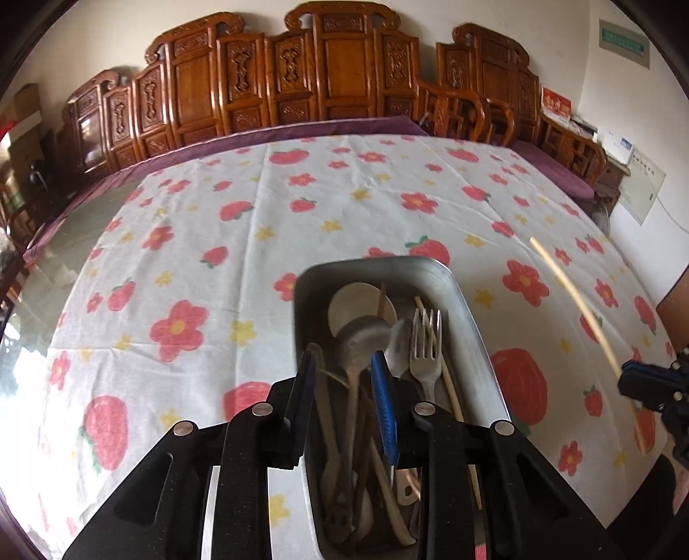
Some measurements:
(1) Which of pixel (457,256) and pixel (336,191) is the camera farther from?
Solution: pixel (336,191)
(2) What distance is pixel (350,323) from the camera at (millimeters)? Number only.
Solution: 201
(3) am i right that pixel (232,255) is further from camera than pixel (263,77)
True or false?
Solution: false
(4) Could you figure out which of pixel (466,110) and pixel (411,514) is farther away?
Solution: pixel (466,110)
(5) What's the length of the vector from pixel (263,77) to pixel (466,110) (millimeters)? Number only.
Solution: 854
